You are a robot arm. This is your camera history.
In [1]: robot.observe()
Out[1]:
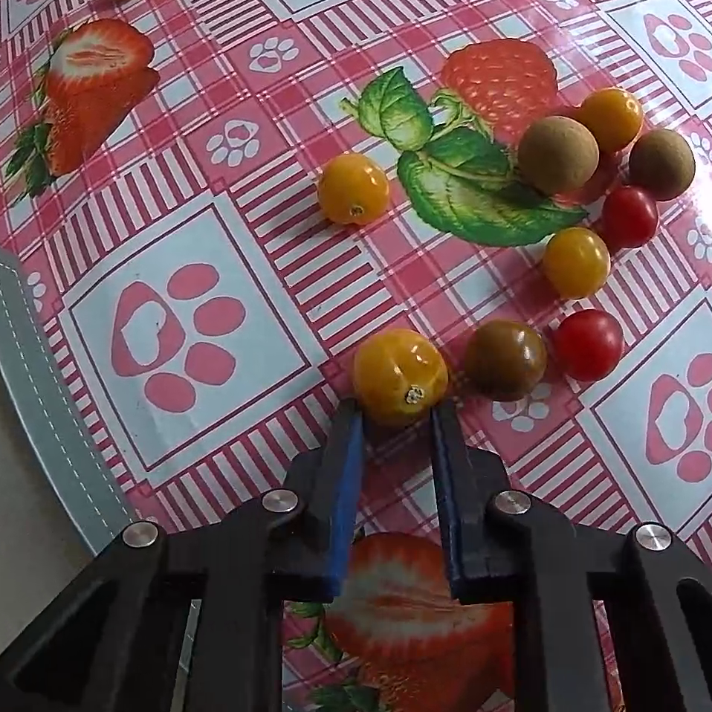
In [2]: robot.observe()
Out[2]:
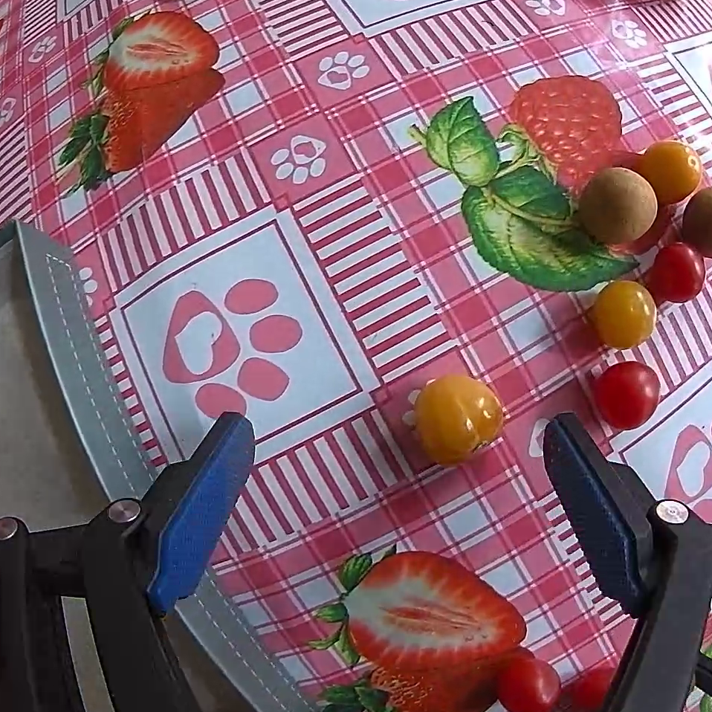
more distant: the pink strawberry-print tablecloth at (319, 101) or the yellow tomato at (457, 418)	the pink strawberry-print tablecloth
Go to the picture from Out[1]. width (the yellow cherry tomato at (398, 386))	2.5 cm
